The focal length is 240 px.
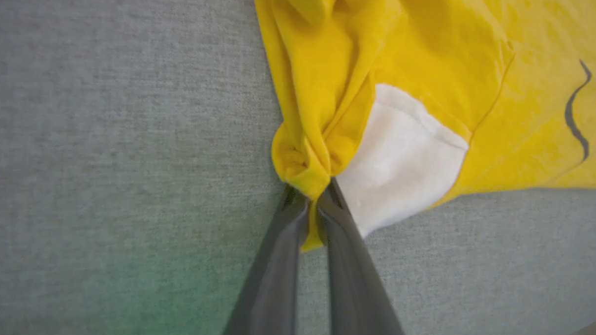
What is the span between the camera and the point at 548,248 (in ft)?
0.436

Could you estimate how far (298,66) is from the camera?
0.087m

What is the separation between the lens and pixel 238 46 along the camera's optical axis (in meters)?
0.089

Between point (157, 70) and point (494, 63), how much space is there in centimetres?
14.5

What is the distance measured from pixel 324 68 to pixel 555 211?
159 millimetres

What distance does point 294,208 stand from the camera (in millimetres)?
82

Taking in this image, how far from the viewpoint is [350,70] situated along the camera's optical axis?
0.302 feet

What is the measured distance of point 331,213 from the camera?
7.8cm

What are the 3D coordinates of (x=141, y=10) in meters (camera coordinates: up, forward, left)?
(0.056, 0.082, 0.056)

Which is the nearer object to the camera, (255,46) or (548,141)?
(255,46)

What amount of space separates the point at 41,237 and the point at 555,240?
0.245m

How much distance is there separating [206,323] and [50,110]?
0.092 metres

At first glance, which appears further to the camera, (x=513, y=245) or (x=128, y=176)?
(x=513, y=245)

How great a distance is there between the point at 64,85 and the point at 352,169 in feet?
0.343

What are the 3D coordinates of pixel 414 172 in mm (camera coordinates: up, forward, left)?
(-2, 99, -48)

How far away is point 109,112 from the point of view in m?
0.080

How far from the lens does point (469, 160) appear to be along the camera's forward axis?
0.353 ft

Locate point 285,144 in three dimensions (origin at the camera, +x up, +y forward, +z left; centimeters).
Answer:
(0.9, 9.2, 0.5)

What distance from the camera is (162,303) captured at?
87 millimetres

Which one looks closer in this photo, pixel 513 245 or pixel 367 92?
pixel 367 92

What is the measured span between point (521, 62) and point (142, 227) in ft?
0.618
